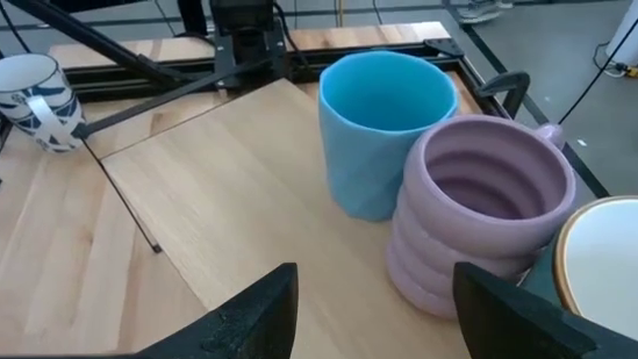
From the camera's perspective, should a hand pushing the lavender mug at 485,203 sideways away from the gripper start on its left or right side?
Left.
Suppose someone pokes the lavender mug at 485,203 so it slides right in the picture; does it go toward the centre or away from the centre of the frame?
Away from the centre.
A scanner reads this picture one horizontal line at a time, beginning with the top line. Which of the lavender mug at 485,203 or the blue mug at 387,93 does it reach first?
The blue mug.
